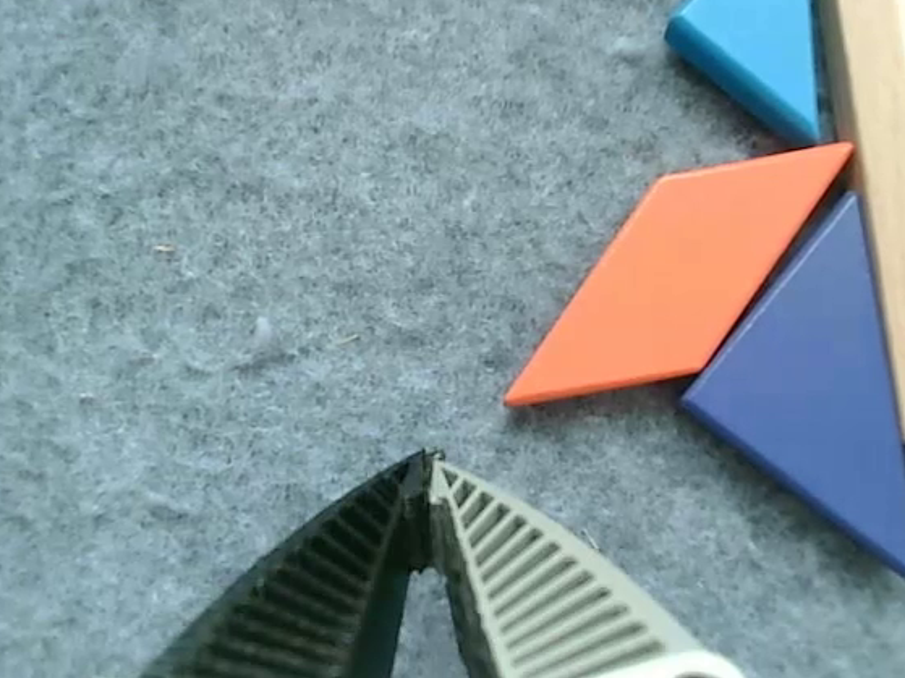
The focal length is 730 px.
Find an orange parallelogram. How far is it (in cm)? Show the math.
Location: (682, 271)
Edge pixels: (619, 231), (739, 317)
Size in the image = sqrt((739 - 619)**2 + (317 - 231)**2) = 148 px
Physical size ~ 2.5 cm
Depth = focal length * physical size / size in the image = 730 * 2.5 / 148 = 12.3 cm
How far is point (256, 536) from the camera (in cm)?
13.9
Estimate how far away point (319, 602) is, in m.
0.09
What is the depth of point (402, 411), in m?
0.14
